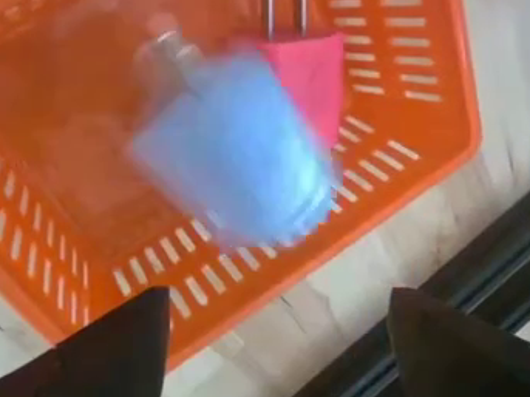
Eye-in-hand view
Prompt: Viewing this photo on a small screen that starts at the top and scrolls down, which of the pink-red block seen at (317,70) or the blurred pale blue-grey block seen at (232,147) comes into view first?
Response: the pink-red block

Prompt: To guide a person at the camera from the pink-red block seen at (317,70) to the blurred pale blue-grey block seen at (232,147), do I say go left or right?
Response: left

